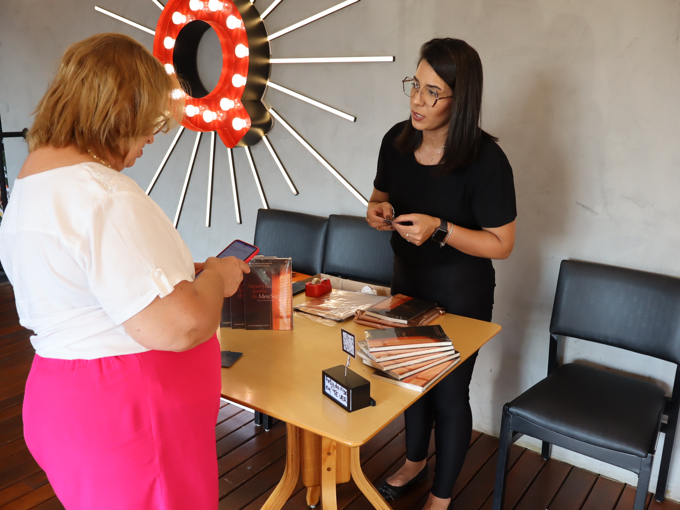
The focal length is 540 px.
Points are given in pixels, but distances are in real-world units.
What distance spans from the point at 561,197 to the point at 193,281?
172cm

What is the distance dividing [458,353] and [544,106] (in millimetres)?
1235

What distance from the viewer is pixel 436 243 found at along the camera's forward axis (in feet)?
6.21

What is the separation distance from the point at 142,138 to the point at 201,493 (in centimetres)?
82

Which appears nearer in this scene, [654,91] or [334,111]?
[654,91]

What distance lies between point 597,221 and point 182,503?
1.86 metres

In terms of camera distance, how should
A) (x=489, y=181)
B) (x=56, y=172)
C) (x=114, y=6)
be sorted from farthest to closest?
1. (x=114, y=6)
2. (x=489, y=181)
3. (x=56, y=172)

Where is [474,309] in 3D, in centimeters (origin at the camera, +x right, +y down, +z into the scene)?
(47, 19, 193)

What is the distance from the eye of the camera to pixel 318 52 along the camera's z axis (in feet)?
9.25

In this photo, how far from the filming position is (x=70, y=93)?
1.04 m

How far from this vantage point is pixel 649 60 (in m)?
2.01

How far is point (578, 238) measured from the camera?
228 cm

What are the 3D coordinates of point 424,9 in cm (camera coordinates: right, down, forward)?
(38, -110, 245)

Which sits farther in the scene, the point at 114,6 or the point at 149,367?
the point at 114,6

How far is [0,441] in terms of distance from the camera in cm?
249

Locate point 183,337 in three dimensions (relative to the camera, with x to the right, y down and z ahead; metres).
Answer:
(-0.30, 0.16, 1.03)

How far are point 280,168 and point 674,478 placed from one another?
7.76 ft

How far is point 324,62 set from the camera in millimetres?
2813

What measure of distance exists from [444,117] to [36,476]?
86.0 inches

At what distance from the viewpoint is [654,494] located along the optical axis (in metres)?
2.23

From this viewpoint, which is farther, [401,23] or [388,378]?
[401,23]

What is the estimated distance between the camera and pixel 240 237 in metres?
3.46

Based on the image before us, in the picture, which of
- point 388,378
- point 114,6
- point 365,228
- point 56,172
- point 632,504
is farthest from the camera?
point 114,6
